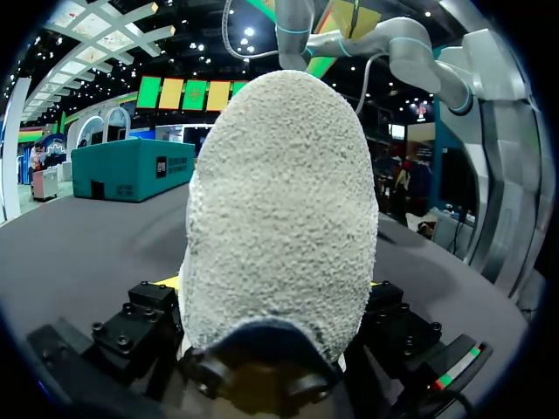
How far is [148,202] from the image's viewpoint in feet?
1.126

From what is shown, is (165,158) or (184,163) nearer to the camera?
(165,158)

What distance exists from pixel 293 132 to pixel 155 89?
6562 millimetres

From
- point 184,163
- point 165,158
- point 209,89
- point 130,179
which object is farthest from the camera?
point 209,89

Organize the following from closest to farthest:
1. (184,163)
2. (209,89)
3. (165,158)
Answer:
(165,158), (184,163), (209,89)

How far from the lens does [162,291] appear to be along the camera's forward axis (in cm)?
6.9

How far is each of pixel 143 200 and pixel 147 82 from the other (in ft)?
21.147

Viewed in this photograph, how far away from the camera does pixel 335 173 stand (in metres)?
0.055

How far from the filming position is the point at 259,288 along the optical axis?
0.164 feet

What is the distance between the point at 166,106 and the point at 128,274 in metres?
6.203

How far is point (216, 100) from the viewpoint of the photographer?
15.753ft

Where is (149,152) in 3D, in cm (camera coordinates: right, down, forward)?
(-28.1, -12.8, 34.5)

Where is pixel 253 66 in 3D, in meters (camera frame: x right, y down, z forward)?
(-0.597, -4.643, 4.770)

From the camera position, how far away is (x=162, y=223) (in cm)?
25.3

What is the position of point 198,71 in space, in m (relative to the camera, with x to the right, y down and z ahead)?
(-2.307, -4.315, 4.315)

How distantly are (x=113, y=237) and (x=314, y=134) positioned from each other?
266mm

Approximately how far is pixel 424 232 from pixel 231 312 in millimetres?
2261

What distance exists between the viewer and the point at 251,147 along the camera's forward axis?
5.4cm

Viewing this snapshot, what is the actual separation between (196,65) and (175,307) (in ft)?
21.499

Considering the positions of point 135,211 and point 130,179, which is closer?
point 135,211

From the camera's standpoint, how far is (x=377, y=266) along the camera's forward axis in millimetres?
188

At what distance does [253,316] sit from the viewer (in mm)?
48
